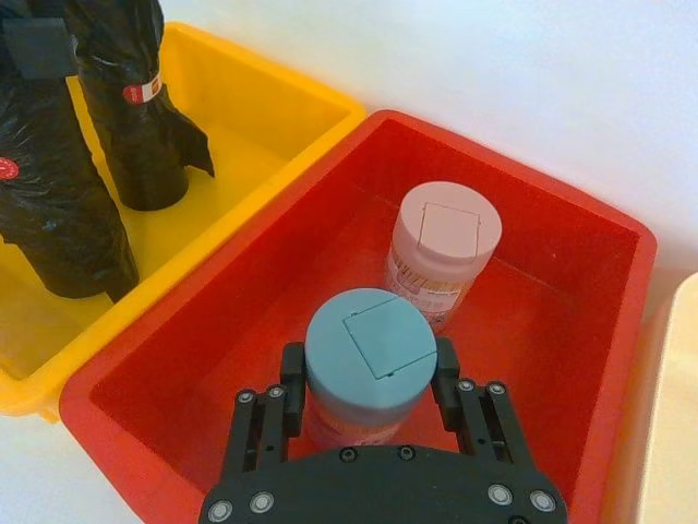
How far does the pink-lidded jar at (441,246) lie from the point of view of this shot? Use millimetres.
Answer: It's about 194 millimetres away.
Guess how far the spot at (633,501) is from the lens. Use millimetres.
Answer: Depth: 140 millimetres.
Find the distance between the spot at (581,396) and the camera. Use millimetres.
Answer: Somewhere near 183 millimetres.
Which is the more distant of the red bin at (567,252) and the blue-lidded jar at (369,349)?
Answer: the red bin
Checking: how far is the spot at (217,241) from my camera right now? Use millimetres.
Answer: Approximately 196 millimetres.
